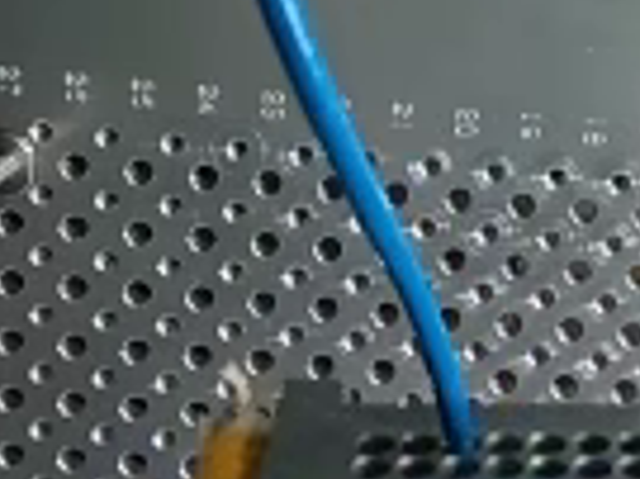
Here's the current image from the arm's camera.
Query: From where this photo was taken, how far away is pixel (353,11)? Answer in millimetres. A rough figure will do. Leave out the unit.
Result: 433
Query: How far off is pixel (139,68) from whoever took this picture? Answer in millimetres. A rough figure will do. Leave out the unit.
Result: 445
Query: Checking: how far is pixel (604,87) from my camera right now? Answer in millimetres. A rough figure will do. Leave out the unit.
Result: 432
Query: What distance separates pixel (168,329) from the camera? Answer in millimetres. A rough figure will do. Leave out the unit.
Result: 471
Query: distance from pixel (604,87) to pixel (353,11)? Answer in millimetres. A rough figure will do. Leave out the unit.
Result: 80
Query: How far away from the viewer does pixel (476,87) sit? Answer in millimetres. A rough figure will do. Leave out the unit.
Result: 436
